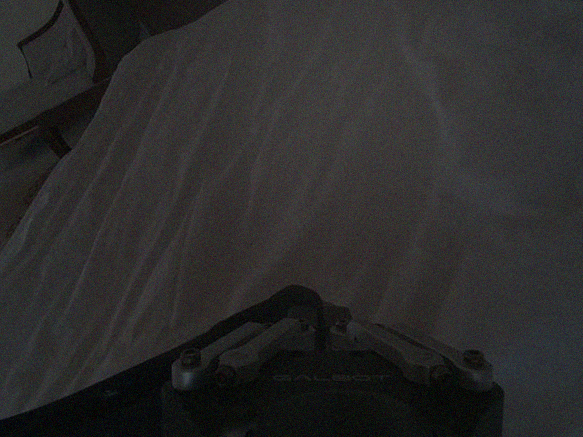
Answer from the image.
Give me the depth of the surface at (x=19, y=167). around 124 inches
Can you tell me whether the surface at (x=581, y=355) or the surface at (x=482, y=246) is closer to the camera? the surface at (x=581, y=355)
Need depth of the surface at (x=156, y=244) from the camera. around 24 inches
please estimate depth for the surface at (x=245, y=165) around 25 inches
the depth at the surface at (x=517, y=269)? around 14 inches
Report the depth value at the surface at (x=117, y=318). around 22 inches
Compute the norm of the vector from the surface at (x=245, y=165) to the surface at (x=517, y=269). around 16 inches
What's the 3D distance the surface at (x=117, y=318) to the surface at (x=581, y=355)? around 20 inches
